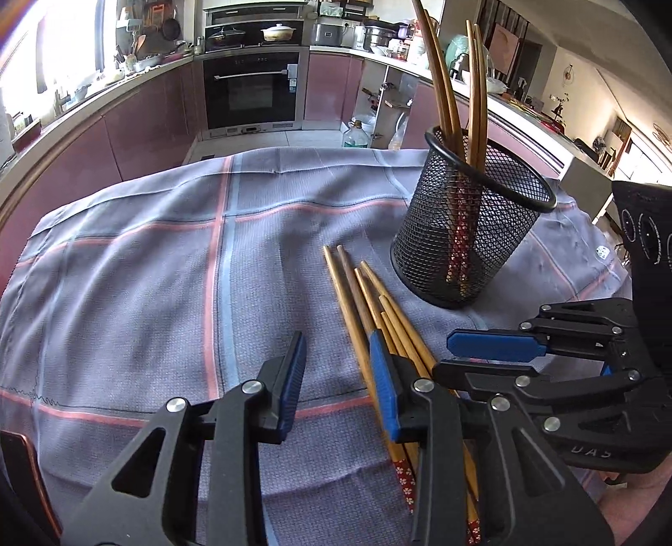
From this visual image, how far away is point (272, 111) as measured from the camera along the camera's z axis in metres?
1.851

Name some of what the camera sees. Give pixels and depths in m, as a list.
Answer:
- built-in oven (252, 90): 1.644 m
- grey-blue checked cloth (168, 273): 0.154 m

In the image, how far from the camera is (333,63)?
1598 mm

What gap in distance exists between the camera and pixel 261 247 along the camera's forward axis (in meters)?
0.176

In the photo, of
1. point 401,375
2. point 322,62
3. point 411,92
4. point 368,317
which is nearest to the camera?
point 401,375

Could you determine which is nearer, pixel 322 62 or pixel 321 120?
pixel 322 62

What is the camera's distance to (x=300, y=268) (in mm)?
172

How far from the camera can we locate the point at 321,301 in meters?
0.160

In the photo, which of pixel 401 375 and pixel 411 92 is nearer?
pixel 401 375

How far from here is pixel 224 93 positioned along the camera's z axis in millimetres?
1576

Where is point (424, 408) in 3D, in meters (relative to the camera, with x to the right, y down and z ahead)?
(0.028, 0.044, 0.071)

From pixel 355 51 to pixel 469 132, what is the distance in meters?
2.016

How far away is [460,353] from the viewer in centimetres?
13.8

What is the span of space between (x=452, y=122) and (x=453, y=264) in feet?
0.302

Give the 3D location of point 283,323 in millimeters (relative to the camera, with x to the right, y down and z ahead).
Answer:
(-31, 30, 145)

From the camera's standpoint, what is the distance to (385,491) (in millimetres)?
94

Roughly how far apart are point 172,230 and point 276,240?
0.299ft

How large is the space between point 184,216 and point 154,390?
0.465 ft
